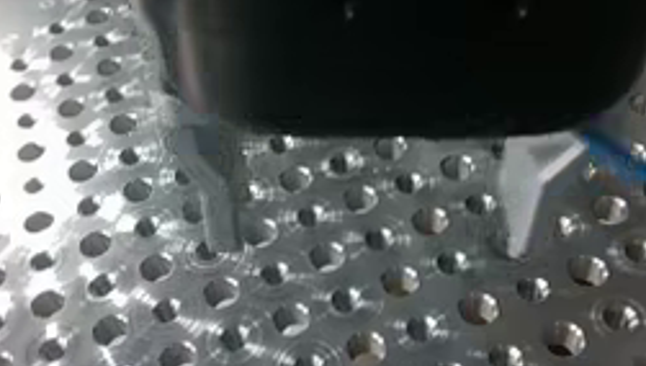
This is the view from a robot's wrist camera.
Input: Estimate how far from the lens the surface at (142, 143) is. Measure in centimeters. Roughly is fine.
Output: 24 centimeters
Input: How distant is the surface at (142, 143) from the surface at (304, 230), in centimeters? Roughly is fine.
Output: 6 centimeters
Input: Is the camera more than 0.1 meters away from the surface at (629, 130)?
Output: yes
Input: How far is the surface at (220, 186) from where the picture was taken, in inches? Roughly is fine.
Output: 6 inches
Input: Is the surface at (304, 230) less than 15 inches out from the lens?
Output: yes
